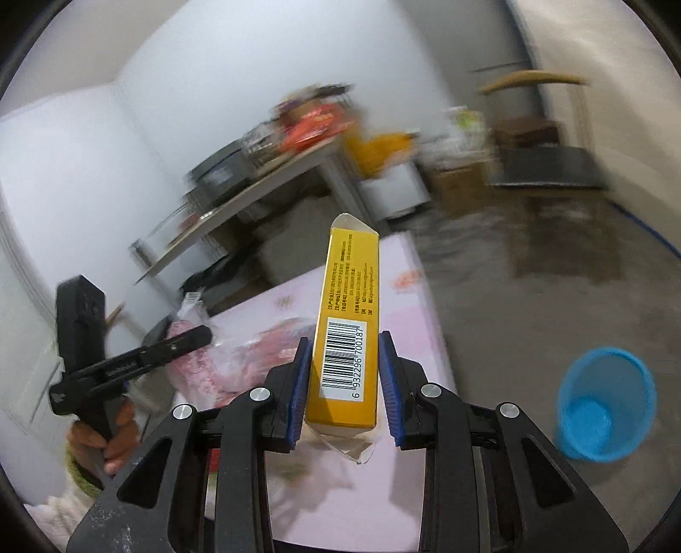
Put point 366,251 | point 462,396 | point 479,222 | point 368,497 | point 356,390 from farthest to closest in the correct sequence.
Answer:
point 479,222 → point 462,396 → point 368,497 → point 366,251 → point 356,390

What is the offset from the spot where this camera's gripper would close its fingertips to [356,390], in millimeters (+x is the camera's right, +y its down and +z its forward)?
(2, 11, -23)

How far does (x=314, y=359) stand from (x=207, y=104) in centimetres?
251.3

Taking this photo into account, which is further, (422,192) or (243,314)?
(422,192)

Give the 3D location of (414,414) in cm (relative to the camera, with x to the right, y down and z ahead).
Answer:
(2.1, 4.3, 7.4)

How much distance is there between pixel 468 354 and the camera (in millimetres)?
767

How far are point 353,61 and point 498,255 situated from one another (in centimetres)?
172.7

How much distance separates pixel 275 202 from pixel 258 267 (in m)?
0.682

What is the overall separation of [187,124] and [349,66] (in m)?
1.514

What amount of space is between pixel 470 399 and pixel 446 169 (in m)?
1.148

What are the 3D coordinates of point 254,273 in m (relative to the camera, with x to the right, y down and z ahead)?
(-0.504, -0.030, 1.355)

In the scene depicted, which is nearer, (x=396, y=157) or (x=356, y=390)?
(x=356, y=390)

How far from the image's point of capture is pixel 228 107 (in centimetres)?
170.0

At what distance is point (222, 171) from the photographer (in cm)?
84.8

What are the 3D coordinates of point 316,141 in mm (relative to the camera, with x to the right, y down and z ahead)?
(-121, -520, 885)

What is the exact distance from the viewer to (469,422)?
6.7 cm

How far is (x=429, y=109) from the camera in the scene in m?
1.675

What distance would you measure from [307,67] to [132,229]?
1.865 m

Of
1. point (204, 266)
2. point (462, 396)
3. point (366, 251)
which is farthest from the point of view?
point (204, 266)

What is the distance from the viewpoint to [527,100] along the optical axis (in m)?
1.019

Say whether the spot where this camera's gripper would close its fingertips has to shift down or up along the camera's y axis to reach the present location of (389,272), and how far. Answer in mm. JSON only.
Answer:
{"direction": "up", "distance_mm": 50}

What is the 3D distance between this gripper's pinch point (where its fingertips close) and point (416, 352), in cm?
23.3

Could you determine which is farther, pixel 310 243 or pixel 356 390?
pixel 310 243

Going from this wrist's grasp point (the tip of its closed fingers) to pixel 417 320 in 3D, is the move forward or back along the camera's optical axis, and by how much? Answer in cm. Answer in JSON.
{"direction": "forward", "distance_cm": 24.7}

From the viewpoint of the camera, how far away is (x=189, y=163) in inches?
78.40

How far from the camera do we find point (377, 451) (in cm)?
24.9

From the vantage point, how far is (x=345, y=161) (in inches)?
49.71
